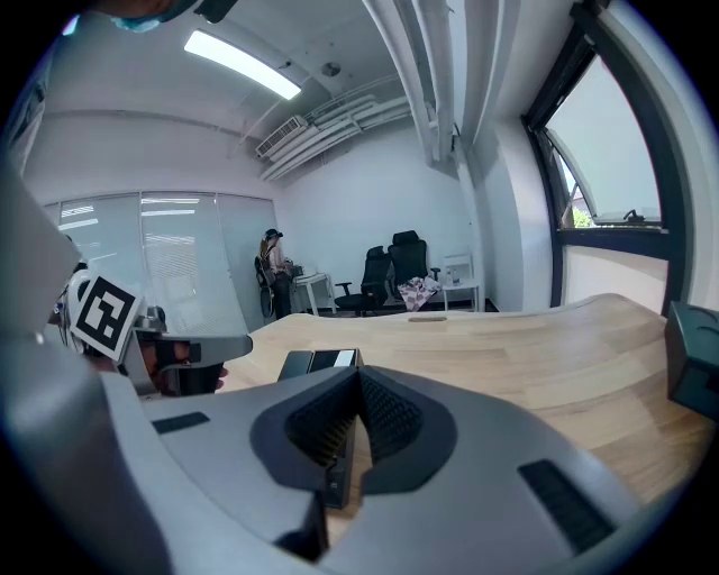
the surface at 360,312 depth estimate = 2.303 m
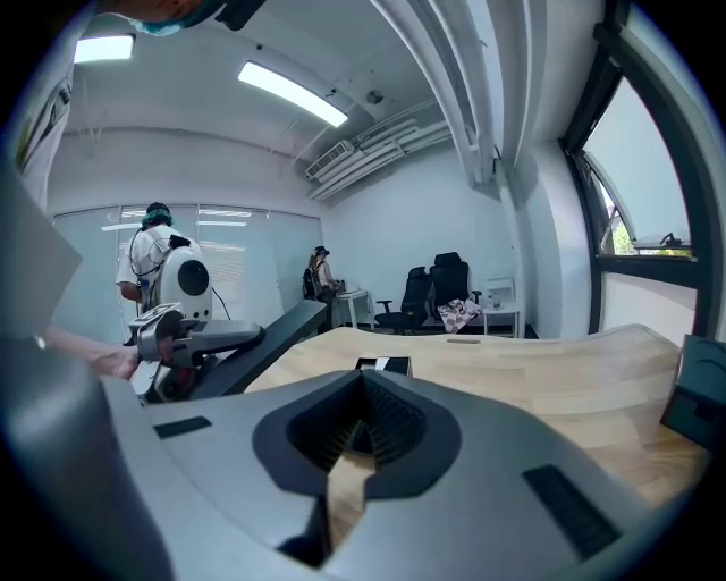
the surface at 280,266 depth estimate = 2.911 m
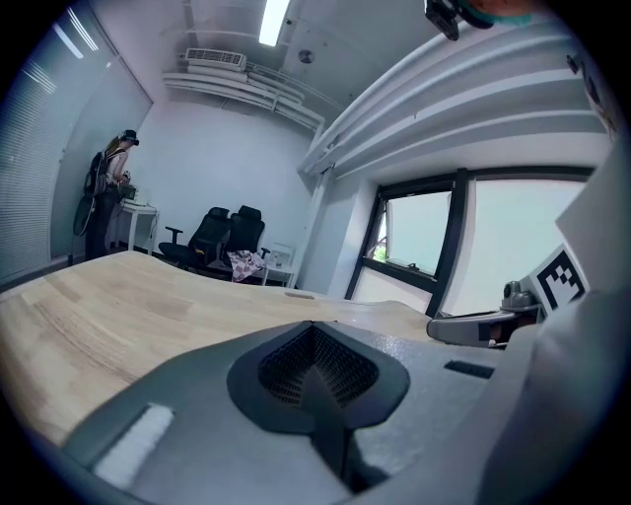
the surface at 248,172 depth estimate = 2.089 m
